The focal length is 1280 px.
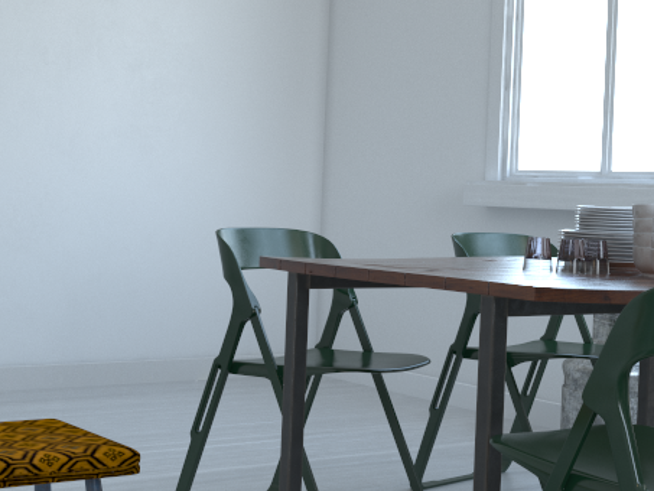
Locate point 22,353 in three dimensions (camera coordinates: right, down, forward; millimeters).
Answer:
(-1645, 582, 6836)

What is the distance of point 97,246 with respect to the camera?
23.2 ft

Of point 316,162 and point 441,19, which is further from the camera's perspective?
point 316,162

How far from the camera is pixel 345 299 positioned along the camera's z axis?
14.9 feet

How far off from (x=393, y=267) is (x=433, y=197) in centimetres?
375

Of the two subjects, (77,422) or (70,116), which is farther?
(70,116)

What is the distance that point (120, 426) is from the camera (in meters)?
5.93

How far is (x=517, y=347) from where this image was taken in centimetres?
501

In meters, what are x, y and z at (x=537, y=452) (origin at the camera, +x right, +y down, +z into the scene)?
(0.45, 0.44, 2.80)

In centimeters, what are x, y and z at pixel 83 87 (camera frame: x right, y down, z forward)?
(-135, -87, 696)

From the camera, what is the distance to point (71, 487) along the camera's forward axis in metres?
4.69

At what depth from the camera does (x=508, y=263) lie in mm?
4089

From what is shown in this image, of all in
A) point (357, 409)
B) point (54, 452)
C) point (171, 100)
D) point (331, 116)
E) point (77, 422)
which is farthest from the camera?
point (331, 116)

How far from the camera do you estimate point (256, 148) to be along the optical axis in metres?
7.70

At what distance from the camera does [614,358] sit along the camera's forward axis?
2532mm

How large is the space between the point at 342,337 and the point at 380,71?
5.33 feet

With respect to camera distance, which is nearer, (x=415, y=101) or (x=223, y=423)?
(x=223, y=423)

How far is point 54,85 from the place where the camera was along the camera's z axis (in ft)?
22.5

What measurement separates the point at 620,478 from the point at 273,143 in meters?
5.43

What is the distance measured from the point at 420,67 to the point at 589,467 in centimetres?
482

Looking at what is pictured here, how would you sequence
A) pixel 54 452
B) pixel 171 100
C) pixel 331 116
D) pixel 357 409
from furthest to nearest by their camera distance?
pixel 331 116 → pixel 171 100 → pixel 357 409 → pixel 54 452

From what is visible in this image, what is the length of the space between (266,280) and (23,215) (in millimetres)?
1659

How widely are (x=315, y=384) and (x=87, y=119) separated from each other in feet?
9.65
